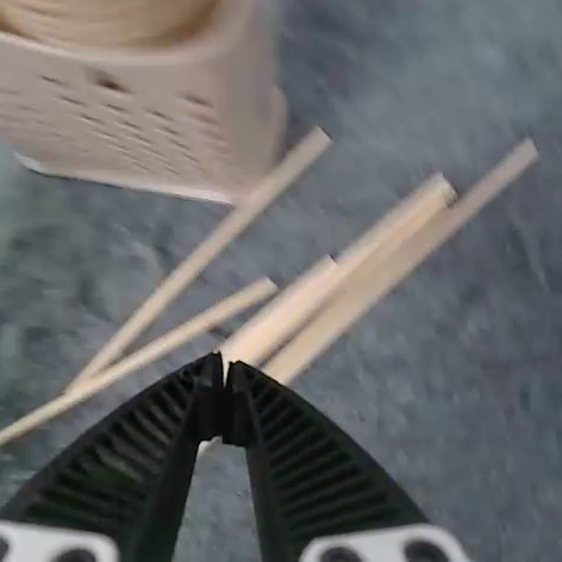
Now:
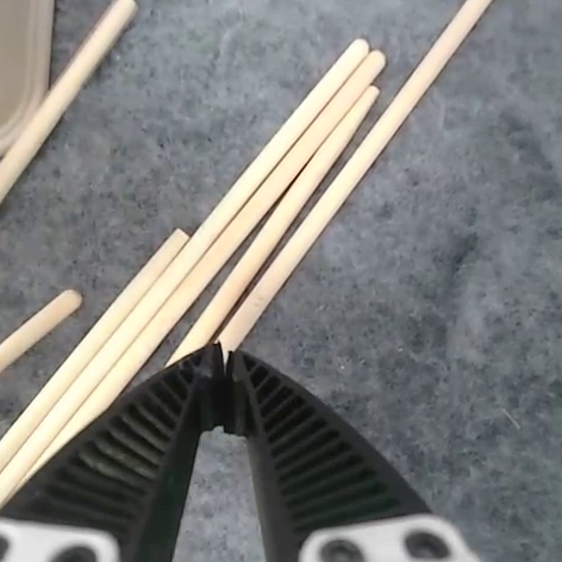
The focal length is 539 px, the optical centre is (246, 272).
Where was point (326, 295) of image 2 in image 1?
[402, 308]
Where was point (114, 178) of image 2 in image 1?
[300, 227]
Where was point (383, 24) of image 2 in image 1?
[458, 170]
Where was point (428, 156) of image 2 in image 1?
[468, 247]
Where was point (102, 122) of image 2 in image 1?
[298, 196]
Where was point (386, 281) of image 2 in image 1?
[434, 307]
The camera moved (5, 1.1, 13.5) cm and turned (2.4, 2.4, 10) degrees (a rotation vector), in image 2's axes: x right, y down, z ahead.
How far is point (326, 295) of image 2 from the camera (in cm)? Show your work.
Match in image 1: (402, 308)
Lens distortion: small
With the camera's turn undone = (402, 308) rotated by (-2.4, -2.4, -10) degrees = (384, 305)
Disparity in x = 384 - 326 = 58 px
Pixels from centre = 384 - 246 = 138 px
Depth = (focal length * move right - pixels from centre * move ahead) / disparity = (539 * 5 - 138 * 13.5) / 58 = (2695 - 1863) / 58 = 832 / 58 = 14.3 cm
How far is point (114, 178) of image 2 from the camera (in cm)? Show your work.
Match in image 1: (300, 227)
Lens distortion: small
With the camera's turn undone = (300, 227) rotated by (-2.4, -2.4, -10) degrees = (271, 243)
Disparity in x = 271 - 114 = 157 px
Pixels from centre = 271 - 246 = 25 px
Depth = (focal length * move right - pixels from centre * move ahead) / disparity = (539 * 5 - 25 * 13.5) / 157 = (2695 - 337.5) / 157 = 2357.5 / 157 = 15.0 cm
